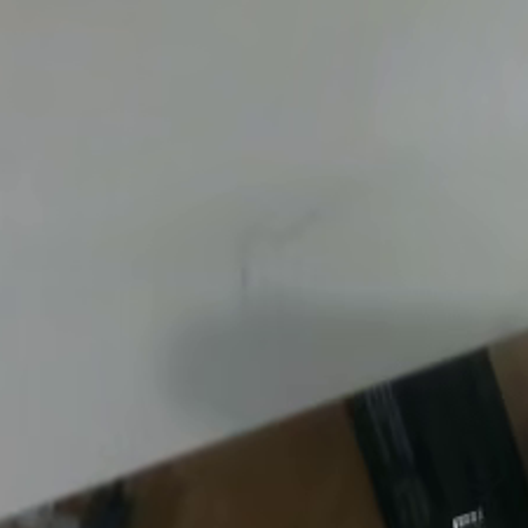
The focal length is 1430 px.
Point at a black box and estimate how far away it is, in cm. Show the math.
Location: (444, 461)
Edges: (375, 499), (520, 453)
Size in the image = sqrt((520 - 375)**2 + (499 - 453)**2) = 152 px
Actual size ~ 15.5 cm
Distance = focal length * actual size / size in the image = 1430 * 15.5 / 152 = 145.8 cm
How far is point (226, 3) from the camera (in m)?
0.373
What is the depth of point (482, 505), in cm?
146.6
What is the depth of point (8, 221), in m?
0.372
